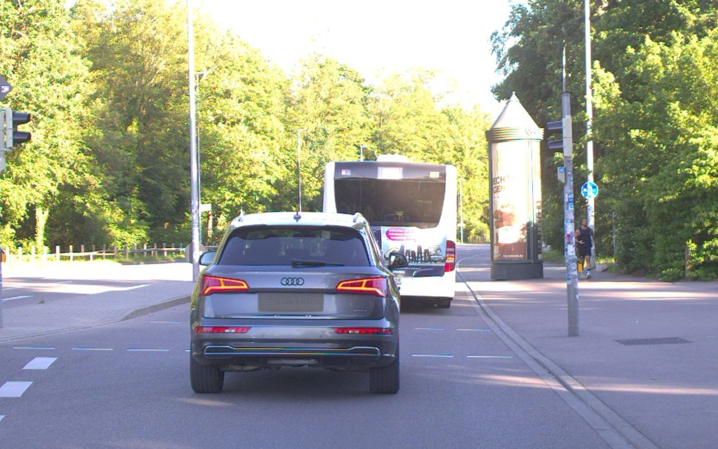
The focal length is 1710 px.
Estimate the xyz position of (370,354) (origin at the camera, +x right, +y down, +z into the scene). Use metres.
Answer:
(0.10, 1.07, 14.19)

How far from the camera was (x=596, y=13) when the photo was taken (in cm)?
6778

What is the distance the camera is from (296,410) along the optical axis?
1355 centimetres

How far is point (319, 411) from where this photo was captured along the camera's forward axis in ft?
44.5

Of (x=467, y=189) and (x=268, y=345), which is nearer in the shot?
(x=268, y=345)

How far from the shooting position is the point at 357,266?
1426cm

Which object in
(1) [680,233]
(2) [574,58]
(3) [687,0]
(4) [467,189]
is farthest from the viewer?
(2) [574,58]

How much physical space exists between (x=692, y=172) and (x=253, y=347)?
3207 cm

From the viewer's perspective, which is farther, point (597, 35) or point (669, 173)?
point (597, 35)

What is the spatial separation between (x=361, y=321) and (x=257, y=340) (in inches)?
34.5

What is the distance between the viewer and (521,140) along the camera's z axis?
49.5m

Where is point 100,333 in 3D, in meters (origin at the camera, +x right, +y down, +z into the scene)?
(-3.41, 1.43, 22.55)

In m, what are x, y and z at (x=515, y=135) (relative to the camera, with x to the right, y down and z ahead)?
(4.54, -2.55, 49.58)

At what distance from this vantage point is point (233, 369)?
14920mm

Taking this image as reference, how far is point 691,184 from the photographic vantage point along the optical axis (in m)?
43.8

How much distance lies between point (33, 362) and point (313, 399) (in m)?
4.62

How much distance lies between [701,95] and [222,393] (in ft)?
115

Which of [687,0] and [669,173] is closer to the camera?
[669,173]

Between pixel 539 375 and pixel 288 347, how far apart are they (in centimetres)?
375

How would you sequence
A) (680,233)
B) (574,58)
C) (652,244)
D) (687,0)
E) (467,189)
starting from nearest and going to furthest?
(467,189) → (680,233) → (652,244) → (687,0) → (574,58)

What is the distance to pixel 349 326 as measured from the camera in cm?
1414

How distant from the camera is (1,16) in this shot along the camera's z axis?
77.4m

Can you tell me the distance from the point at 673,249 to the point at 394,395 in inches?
1248
